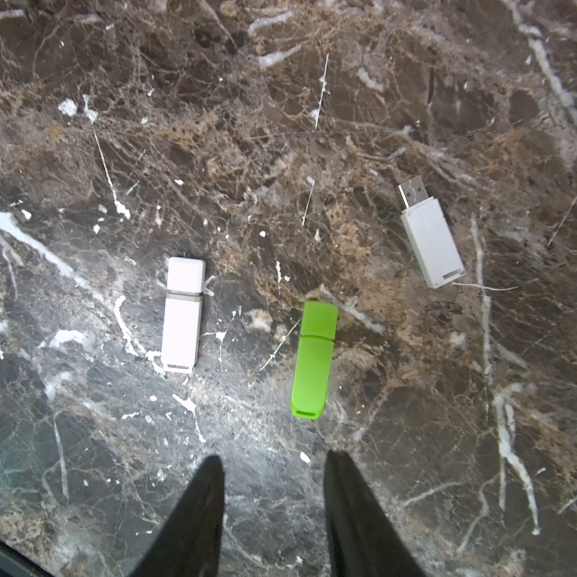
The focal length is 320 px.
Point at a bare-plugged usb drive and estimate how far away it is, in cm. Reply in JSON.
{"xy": [423, 217], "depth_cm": 16.6}
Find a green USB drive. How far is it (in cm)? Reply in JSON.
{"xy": [320, 313], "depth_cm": 17.0}
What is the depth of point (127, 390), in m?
0.182
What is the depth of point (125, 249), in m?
0.176
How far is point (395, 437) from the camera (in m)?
0.182
